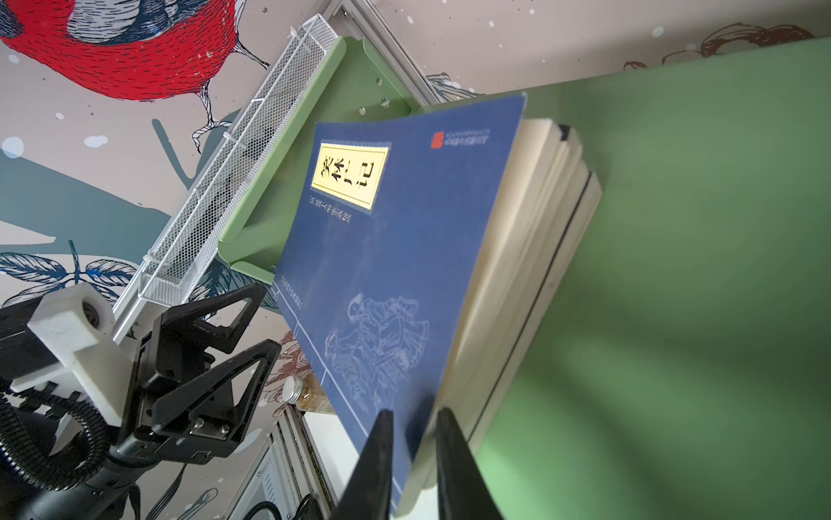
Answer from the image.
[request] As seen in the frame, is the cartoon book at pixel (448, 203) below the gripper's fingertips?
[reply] no
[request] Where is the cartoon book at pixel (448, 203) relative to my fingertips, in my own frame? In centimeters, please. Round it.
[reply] 1 to the right, 6 up, 4 forward
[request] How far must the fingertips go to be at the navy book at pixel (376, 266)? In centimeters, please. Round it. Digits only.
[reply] 6
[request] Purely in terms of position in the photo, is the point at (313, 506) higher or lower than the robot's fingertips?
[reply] lower
